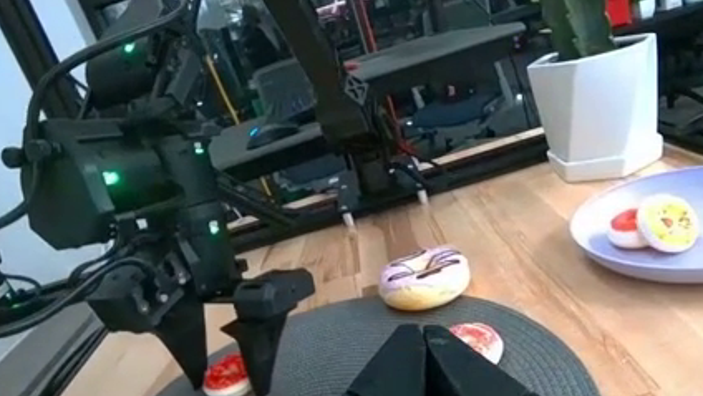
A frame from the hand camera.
How far ahead of the fingertips, along the gripper's axis, is the donut located at [423, 277] (inches)? Answer in JSON.
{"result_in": 13.2}
